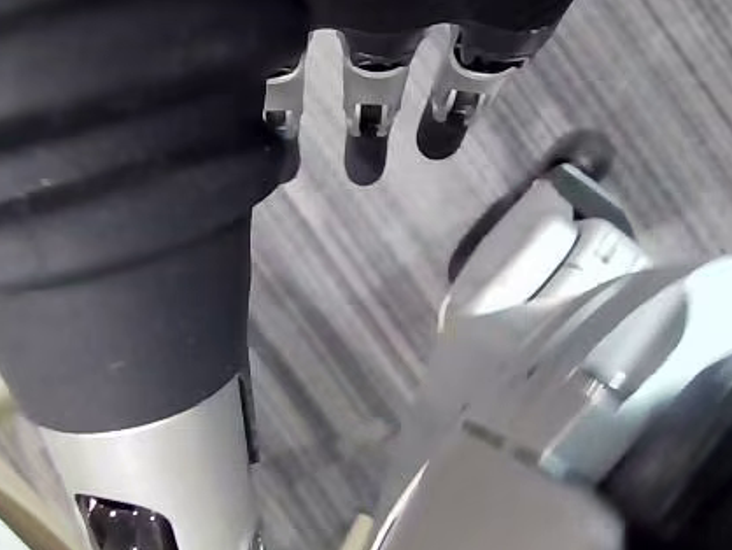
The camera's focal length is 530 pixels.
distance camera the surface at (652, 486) It's roughly 5.5 in from the lens.
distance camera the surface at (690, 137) It's roughly 21.3 in from the lens.
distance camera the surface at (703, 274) It's roughly 6.2 in from the lens.
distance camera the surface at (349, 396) It's roughly 24.7 in from the lens.
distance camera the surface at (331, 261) It's roughly 23.7 in from the lens.
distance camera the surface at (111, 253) It's roughly 1.7 in from the lens.
